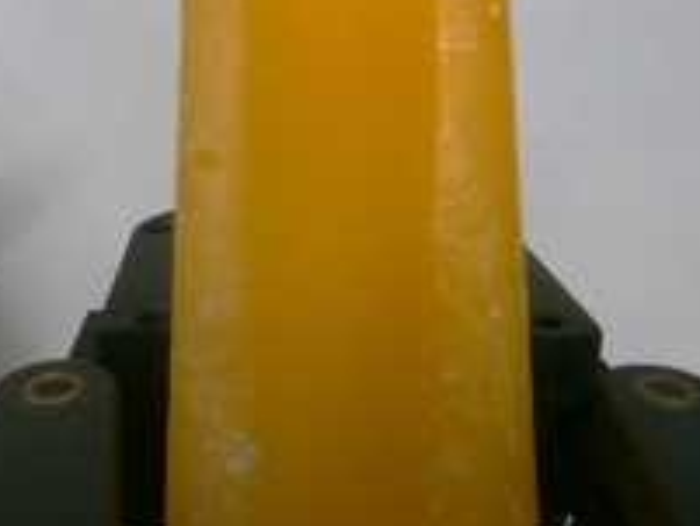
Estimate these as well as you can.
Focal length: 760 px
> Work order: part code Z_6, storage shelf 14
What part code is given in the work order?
Z_6
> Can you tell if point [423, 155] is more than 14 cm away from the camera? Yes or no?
No
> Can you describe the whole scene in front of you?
A long, smooth, orange-yellow bar with whitish, frosted patches along its sides runs up the middle of the view. Dark gripper parts with round holes and brass-coloured rings show on both sides of it. The background is a plain, pale grey surface.
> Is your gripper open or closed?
Can't tell; its middle is hidden
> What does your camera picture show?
It shows an orange-yellow bar up close, with black gripper parts on either side and a plain pale background.
